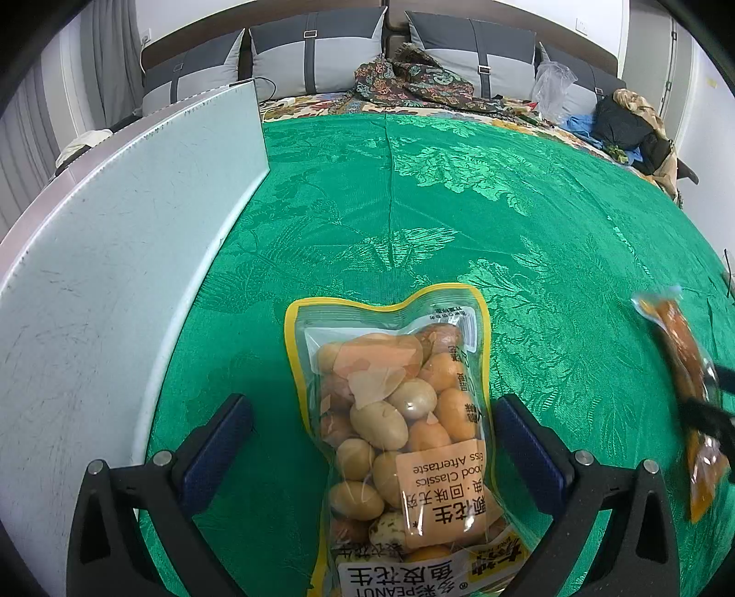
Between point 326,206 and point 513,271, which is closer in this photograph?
point 513,271

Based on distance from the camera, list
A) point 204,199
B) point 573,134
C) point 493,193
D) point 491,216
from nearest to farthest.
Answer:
point 204,199 < point 491,216 < point 493,193 < point 573,134

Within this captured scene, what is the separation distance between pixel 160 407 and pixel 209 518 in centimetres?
6.2

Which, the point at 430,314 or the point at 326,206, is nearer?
the point at 430,314

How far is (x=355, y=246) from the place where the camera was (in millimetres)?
173

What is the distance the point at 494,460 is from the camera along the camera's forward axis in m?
0.097

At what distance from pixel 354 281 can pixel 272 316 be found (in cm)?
4.8

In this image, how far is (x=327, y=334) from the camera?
0.121 m

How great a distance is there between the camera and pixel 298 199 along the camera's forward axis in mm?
210

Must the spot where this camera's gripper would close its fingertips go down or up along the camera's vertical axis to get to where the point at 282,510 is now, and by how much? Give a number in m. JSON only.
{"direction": "down", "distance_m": 0.041}

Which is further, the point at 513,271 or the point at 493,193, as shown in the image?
the point at 493,193

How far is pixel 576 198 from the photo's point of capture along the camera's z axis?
0.232 metres

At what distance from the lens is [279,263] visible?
0.165 m

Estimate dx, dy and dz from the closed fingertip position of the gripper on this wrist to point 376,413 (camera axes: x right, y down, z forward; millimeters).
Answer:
(2, -4, -43)

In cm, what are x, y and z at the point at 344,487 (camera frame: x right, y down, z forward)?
(-0.8, 5.3, 7.6)

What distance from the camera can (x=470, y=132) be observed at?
0.329 m

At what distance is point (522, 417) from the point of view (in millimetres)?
85

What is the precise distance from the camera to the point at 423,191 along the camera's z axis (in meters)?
0.215

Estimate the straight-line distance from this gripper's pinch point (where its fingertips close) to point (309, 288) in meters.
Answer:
0.064

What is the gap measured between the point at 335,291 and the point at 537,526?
15.3cm

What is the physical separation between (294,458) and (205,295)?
111mm

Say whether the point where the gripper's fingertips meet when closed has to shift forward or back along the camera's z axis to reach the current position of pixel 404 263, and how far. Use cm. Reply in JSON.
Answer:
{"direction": "forward", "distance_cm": 3.3}

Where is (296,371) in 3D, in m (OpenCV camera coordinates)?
(-0.033, 0.025, 0.122)

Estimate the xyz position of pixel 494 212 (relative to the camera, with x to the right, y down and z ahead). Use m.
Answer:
(0.098, -0.082, 0.199)

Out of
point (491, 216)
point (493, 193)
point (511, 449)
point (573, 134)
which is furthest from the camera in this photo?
point (573, 134)

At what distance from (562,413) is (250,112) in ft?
0.995

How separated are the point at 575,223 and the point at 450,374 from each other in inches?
8.58
